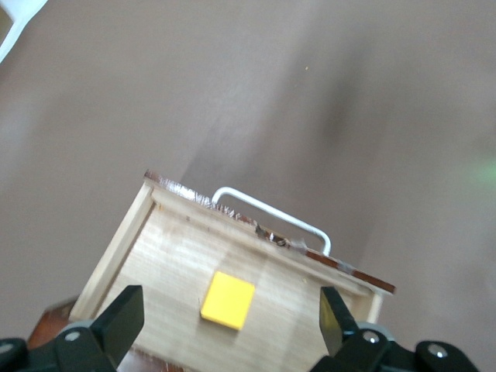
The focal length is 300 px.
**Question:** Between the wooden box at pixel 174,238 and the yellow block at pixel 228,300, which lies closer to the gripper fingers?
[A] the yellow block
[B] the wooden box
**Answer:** A

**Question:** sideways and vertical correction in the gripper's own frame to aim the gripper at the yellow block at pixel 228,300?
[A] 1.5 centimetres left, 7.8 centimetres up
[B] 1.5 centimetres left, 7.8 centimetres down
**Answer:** B

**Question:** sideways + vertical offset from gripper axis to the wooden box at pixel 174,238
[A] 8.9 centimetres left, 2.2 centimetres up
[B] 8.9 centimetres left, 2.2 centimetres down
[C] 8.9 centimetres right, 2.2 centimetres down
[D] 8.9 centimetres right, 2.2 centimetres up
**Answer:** B

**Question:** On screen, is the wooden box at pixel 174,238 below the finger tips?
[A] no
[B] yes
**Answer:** A

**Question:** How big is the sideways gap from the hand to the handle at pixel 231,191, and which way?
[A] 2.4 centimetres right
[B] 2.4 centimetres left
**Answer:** B

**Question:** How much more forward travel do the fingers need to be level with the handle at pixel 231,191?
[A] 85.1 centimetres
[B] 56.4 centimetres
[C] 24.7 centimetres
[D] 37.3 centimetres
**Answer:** D

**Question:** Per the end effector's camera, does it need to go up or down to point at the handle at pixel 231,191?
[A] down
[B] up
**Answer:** B

